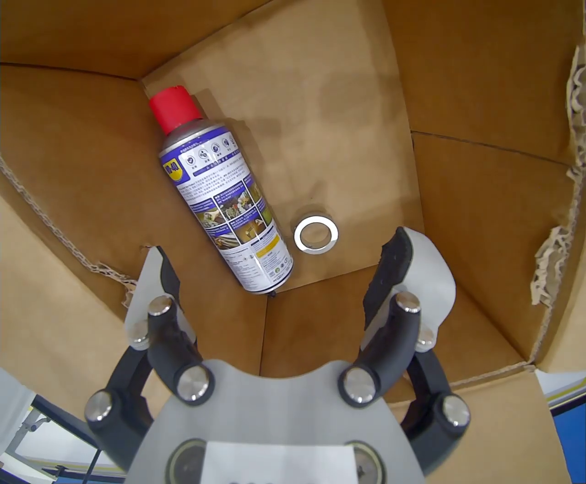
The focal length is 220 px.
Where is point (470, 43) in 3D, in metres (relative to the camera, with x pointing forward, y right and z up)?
(0.099, 0.096, 0.097)

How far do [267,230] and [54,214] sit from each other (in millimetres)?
138

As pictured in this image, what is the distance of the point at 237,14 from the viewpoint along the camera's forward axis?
0.518 ft

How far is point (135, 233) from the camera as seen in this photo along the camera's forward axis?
13.8cm

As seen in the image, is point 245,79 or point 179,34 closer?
point 179,34

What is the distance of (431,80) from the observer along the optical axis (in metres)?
0.14

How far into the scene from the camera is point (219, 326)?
185 mm

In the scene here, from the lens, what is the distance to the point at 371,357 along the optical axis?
0.06m

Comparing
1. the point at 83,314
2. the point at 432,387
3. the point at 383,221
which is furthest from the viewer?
the point at 383,221

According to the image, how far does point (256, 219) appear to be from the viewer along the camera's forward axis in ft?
0.63

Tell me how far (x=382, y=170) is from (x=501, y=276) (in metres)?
0.14

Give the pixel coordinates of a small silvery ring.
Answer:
(298,237)

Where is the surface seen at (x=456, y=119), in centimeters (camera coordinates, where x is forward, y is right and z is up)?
(13.6, 11.3, 7.4)

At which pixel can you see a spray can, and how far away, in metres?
[223, 202], 0.175 metres

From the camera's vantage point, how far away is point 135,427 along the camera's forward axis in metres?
0.06

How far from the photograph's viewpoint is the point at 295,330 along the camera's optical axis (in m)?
0.25

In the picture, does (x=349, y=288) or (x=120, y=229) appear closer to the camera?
(x=120, y=229)

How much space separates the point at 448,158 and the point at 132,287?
0.769ft

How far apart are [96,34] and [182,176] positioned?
0.09 metres
